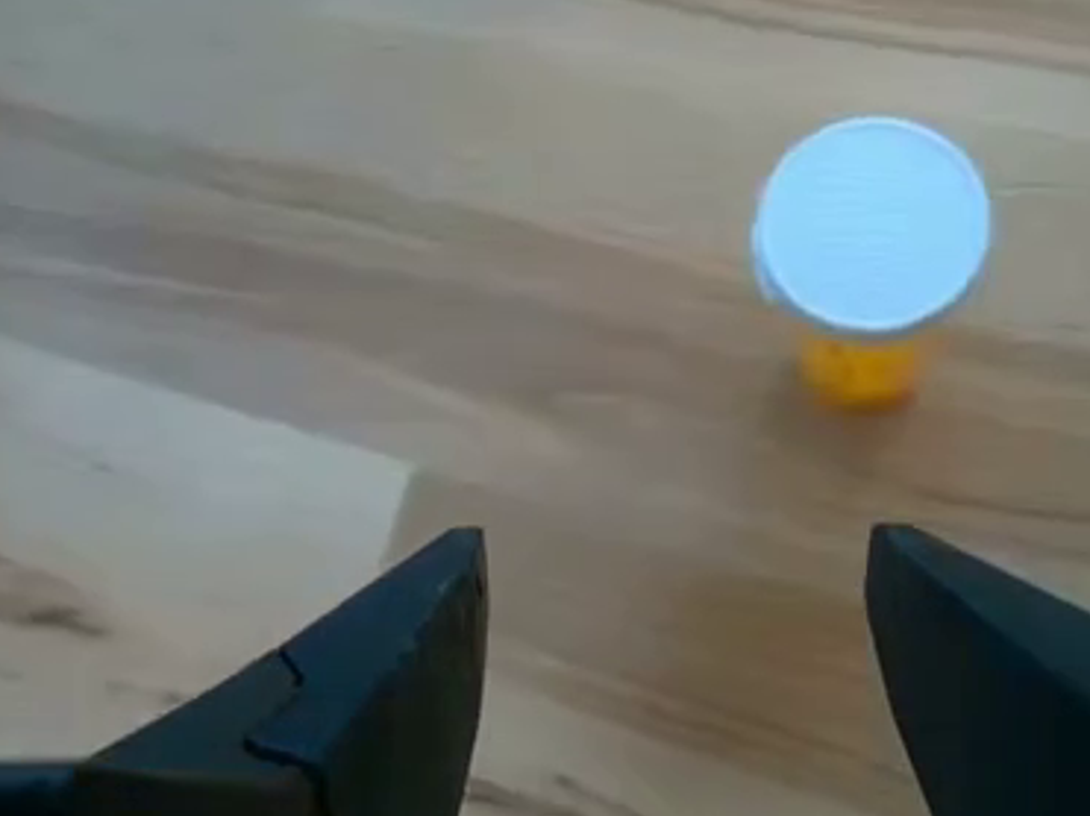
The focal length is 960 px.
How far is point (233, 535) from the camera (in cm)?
19.5
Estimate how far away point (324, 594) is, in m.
0.188
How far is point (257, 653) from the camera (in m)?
0.189
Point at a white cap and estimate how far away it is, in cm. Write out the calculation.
Pixel: (874, 198)
Endpoints: (756, 227), (988, 227)
Size in the image = 988 - 756 = 232 px
Actual size: about 2.7 cm
Depth = focal length * actual size / size in the image = 960 * 2.7 / 232 = 11.2 cm
